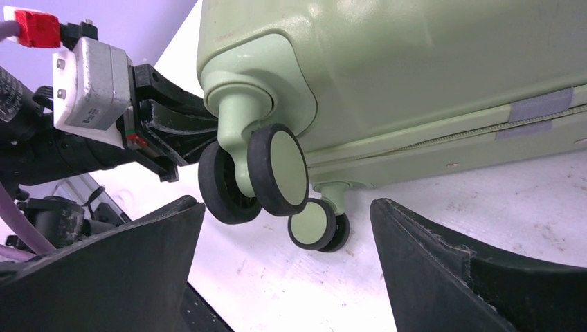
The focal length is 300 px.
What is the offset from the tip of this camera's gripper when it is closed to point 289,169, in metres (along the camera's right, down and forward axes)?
(0.002, -0.016, 0.022)

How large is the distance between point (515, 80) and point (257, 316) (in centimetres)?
34.4

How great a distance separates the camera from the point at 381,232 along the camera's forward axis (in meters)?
0.134

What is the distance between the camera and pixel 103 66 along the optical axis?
172 millimetres

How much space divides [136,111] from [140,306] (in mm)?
171

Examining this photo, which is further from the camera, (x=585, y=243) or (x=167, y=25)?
(x=167, y=25)

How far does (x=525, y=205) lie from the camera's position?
28.1cm

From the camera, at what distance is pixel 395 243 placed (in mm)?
116

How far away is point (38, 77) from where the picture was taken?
1.907 ft

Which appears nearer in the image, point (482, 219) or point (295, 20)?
point (295, 20)

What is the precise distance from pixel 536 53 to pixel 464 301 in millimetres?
143

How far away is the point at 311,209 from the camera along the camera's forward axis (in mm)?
323

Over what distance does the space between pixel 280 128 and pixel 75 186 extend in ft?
2.185

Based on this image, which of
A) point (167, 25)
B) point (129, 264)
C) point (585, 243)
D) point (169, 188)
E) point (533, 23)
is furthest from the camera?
point (167, 25)

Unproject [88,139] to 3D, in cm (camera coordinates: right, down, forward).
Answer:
(-16.2, -2.1, 23.8)

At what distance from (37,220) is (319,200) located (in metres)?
0.379

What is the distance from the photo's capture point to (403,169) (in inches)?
11.18

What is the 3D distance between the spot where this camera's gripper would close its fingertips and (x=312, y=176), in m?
0.147

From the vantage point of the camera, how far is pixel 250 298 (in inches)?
14.74

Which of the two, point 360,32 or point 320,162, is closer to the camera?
point 360,32

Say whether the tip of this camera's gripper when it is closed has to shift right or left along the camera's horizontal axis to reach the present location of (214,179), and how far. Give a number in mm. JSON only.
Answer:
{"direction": "left", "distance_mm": 40}

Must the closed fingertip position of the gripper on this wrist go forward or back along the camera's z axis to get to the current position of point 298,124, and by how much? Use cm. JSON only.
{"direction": "forward", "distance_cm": 4.8}

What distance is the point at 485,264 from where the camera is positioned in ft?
0.218

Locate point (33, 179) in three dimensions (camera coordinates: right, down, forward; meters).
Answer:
(-0.218, 0.012, 0.251)

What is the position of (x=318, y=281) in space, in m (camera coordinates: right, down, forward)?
(0.031, 0.133, 0.344)

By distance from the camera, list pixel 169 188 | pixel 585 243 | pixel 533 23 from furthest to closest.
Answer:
pixel 169 188
pixel 585 243
pixel 533 23

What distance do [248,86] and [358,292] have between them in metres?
0.254
